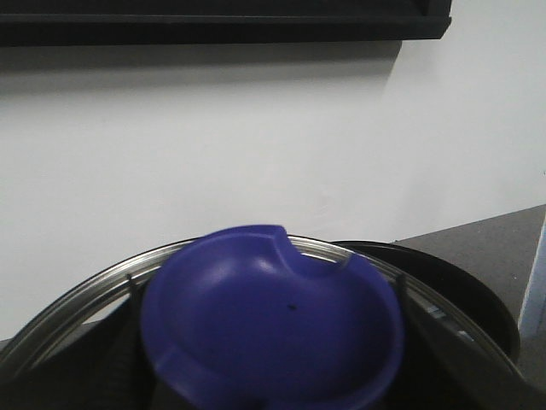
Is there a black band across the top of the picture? Yes, a black band runs across the top.
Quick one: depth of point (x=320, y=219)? 56.6cm.
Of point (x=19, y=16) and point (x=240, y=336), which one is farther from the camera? Point (x=19, y=16).
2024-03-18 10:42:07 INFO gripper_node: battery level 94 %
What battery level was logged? The logged battery level was 94 %.
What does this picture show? It shows a close-up of a dark blue knob-like object and a metal-rimmed, lid-like disc, with a pale wall behind them.
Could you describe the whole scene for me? A dark blue, rounded knob-like object fills the lower middle of the view, in front of what looks like a glass lid with a shiny metal rim. Behind it are a dark round shape and a grey surface, with a plain pale wall beyond. A black horizontal band runs along the top, and part of a pale bluish object shows at the right edge.
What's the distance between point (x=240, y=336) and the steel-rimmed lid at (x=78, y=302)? 8.4cm.
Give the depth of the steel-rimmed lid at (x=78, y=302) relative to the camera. 15.4cm.
